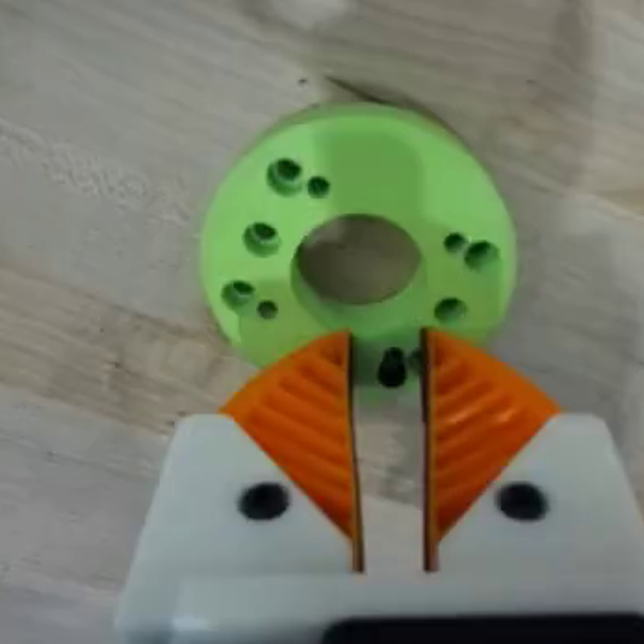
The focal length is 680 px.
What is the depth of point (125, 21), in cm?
17.4
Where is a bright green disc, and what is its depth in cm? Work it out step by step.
Location: (353, 158)
Opposite edges: (211, 210), (515, 277)
Span in pixels = sqrt((515 - 211)^2 + (277 - 210)^2) = 311 px
Actual span ≈ 8.5 cm
Depth = focal length * actual span / span in pixels = 680 * 8.5 / 311 = 18.6 cm
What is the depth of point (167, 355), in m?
0.224
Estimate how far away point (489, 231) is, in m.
0.183
